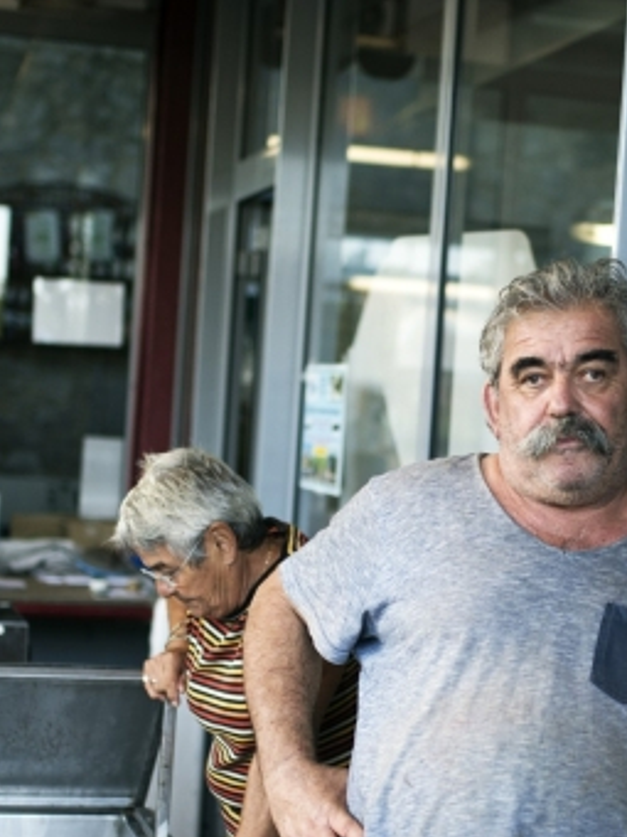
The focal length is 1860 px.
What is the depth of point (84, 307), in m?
7.49
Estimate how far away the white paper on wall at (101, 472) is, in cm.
755.9
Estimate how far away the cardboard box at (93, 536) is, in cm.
742.2
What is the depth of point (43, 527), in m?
7.43
